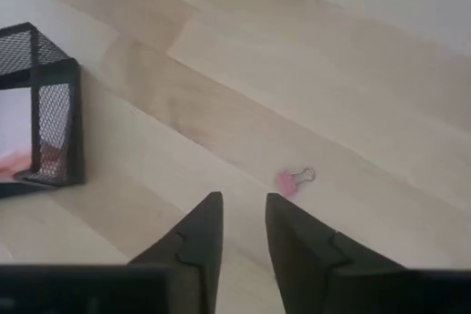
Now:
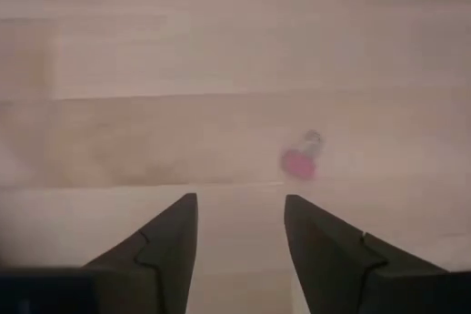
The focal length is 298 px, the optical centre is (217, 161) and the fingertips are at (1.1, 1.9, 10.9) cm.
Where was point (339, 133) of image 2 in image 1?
[327, 180]
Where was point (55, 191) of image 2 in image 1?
[134, 107]
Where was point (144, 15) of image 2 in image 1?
[252, 32]
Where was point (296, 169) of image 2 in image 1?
[283, 185]
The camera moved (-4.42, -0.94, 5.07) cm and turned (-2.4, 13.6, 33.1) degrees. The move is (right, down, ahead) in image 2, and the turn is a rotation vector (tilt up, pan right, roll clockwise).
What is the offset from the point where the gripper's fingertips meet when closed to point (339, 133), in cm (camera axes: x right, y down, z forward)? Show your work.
Match in image 1: (327, 180)
Lens distortion: small
With the camera's turn undone = (327, 180) rotated by (2.4, -13.6, -33.1) degrees = (245, 127)
Shift in x = 245 - 339 = -94 px
Pixels from centre = 245 - 217 = 28 px
Depth = (focal length * move right - pixels from centre * move ahead) / shift = (298 * (-4.42) - 28 * 5.07) / (-94) = (-1317.16 - 141.96) / (-94) = -1459.12 / (-94) = 15.5 cm
Right of the camera = (x - centre x) * depth / focal length = (339 - 217) * 15.5 / 298 = 6.3 cm
Down from the camera = (y - centre y) * depth / focal length = (133 - 161) * 15.5 / 298 = -1.5 cm
Offset = (right, down, depth) - fingertips = (6.3, -1.5, 15.5) - (1.1, 1.9, 10.9) = (5.2, -3.4, 4.6) cm
Would closing now pinch that exact spot? no
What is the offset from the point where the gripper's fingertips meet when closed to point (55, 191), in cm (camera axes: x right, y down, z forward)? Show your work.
Match in image 1: (134, 107)
Lens distortion: small
With the camera's turn undone = (134, 107) rotated by (2.4, -13.6, -33.1) degrees = (31, 170)
Shift in x = 31 - 55 = -24 px
Pixels from centre = 31 - 217 = -186 px
Depth = (focal length * move right - pixels from centre * move ahead) / shift = (298 * (-4.42) - (-186) * 5.07) / (-24) = (-1317.16 - (-943.02)) / (-24) = -374.14 / (-24) = 15.6 cm
Right of the camera = (x - centre x) * depth / focal length = (55 - 217) * 15.6 / 298 = -8.5 cm
Down from the camera = (y - centre y) * depth / focal length = (191 - 161) * 15.6 / 298 = 1.6 cm
Offset = (right, down, depth) - fingertips = (-8.5, 1.6, 15.6) - (1.1, 1.9, 10.9) = (-9.6, -0.3, 4.7) cm
Would closing now pinch that exact spot? no
